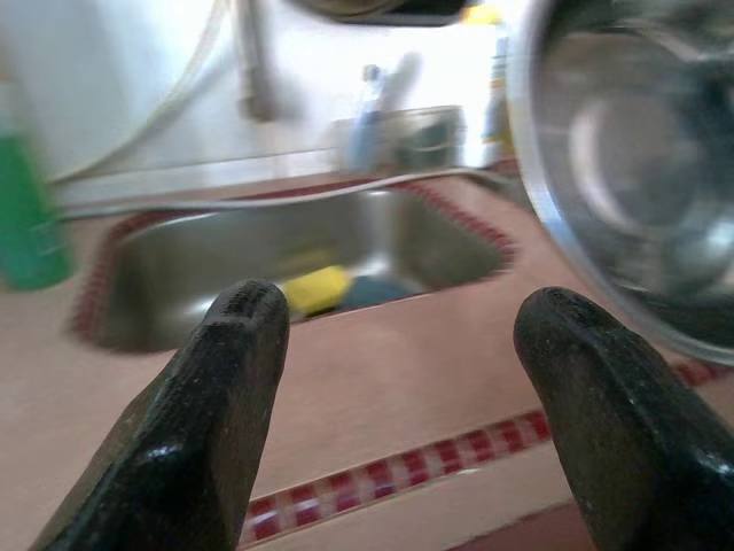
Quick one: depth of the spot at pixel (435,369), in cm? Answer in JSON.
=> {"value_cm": 30.2}
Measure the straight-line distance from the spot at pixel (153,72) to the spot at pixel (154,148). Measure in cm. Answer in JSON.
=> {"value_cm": 9.6}
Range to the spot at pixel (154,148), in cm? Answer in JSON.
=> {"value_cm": 62.7}
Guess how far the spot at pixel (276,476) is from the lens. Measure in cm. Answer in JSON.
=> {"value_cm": 23.2}
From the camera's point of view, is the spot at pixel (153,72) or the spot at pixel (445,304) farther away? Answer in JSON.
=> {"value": "spot at pixel (153,72)"}
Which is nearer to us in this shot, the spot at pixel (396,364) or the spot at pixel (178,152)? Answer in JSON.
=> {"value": "spot at pixel (396,364)"}
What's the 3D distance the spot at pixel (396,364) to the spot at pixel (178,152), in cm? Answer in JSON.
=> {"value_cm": 49.4}
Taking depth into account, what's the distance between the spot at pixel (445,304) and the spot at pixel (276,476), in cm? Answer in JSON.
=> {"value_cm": 19.1}
